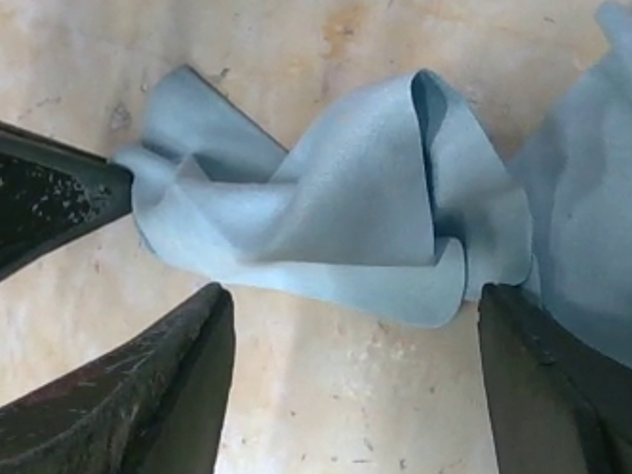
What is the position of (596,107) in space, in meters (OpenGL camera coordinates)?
(0.052, 0.024, -0.134)

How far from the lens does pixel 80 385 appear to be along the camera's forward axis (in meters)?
0.097

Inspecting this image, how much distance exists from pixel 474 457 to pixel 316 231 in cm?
5.8

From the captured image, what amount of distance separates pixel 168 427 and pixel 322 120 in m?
0.067

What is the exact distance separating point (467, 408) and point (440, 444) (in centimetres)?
1.1

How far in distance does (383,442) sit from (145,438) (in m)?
0.086

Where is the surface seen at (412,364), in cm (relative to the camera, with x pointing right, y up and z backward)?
(2.1, -2.8, -16.5)

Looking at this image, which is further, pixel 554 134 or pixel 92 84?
pixel 92 84

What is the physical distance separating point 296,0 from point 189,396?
109 millimetres

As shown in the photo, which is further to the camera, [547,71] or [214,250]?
[214,250]

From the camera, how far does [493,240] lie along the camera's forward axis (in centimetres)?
14.3

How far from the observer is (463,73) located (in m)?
0.155

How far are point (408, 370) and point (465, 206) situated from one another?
1.69 inches

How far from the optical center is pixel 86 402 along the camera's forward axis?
9.0 cm

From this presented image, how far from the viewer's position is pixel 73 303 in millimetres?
244

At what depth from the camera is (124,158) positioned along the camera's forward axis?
213 mm

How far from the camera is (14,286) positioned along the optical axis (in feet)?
0.869

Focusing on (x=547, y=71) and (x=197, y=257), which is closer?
(x=547, y=71)

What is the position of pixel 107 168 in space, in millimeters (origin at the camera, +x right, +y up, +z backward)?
(-56, 19, -207)

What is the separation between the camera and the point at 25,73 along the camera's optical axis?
25.9cm

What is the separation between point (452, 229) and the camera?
0.477ft

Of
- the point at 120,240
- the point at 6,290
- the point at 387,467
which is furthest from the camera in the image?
the point at 6,290

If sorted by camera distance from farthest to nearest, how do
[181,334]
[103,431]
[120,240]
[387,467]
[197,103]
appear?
[120,240], [197,103], [387,467], [181,334], [103,431]
